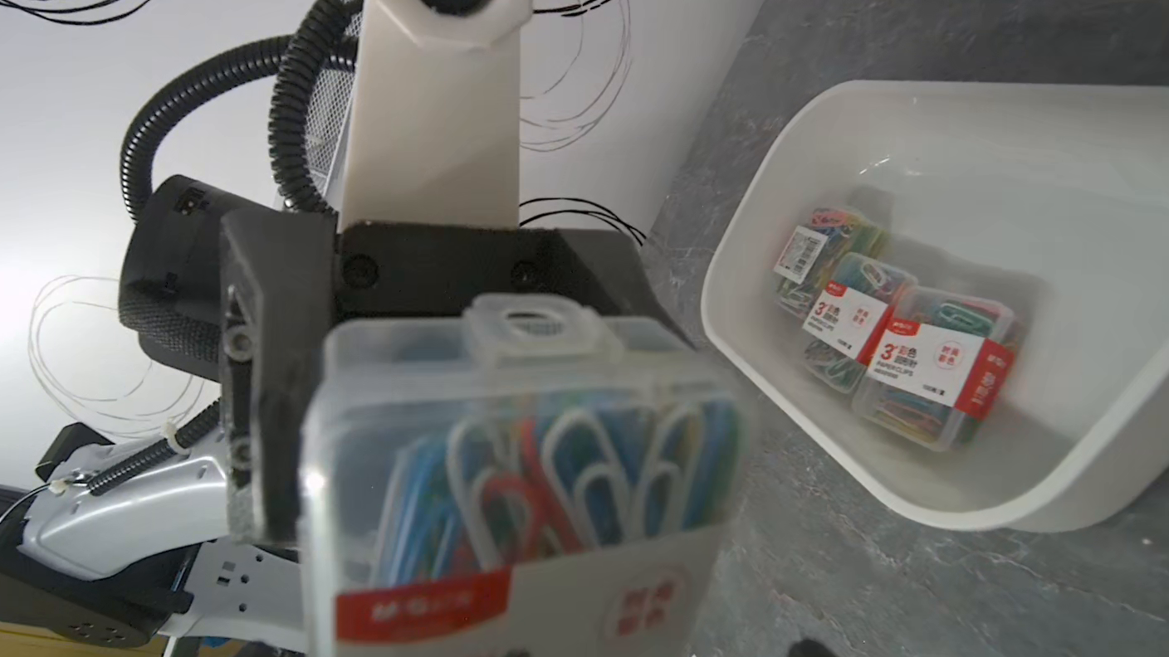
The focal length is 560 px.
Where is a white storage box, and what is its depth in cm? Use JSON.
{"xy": [1101, 205], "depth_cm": 24.3}
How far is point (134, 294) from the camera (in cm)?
19.3
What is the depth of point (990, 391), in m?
0.258
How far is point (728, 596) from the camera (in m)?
0.377
